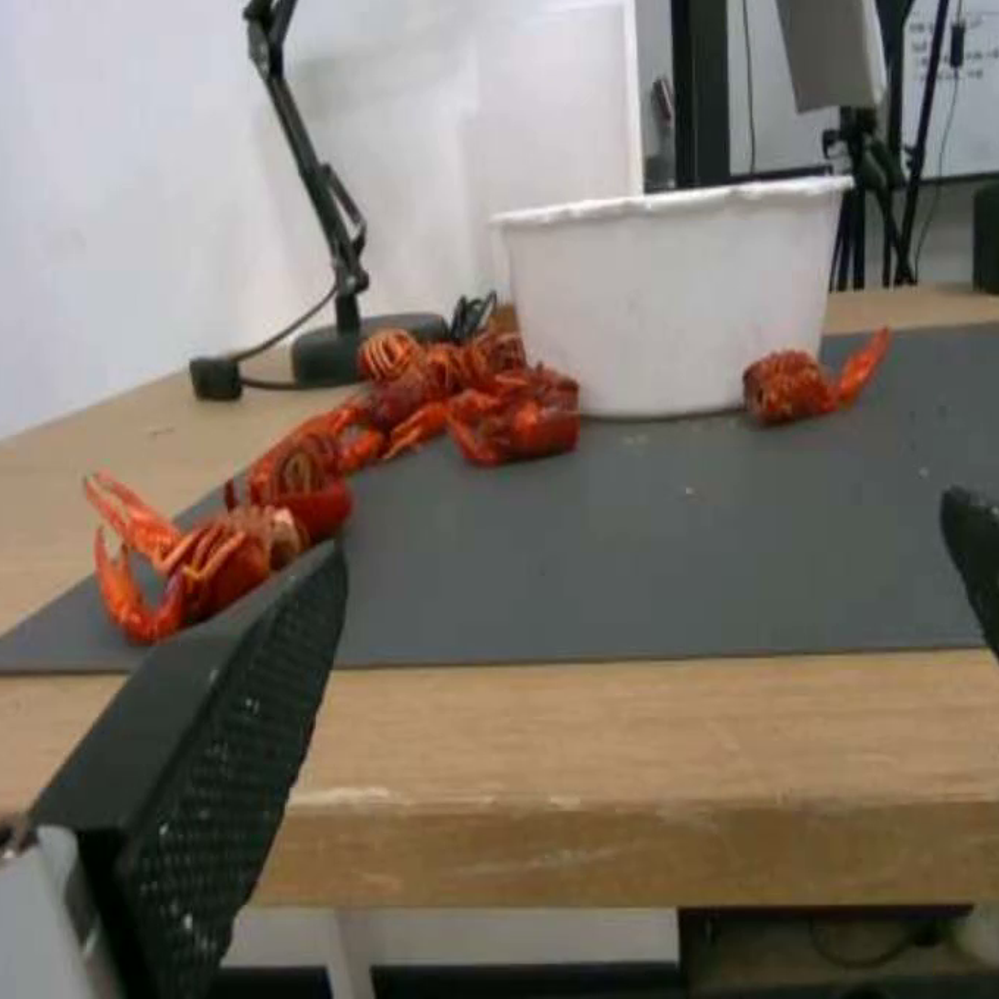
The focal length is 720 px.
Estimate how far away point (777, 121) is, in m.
2.491
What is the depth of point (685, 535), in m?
0.273
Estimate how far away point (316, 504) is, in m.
0.286
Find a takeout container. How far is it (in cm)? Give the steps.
Position in the image: (651, 296)
Endpoints: (519, 320), (827, 286)
Span in the image = sqrt((827 - 519)**2 + (320 - 286)**2) = 310 px
True span ~ 17.8 cm
Distance = focal length * true span / span in the image = 720 * 17.8 / 310 = 41.3 cm
